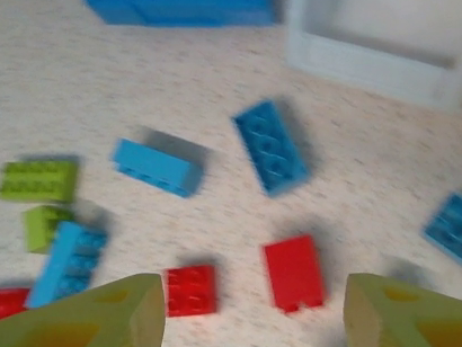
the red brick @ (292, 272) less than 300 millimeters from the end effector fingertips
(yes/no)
Yes
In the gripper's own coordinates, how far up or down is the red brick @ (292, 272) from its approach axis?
121 millimeters down
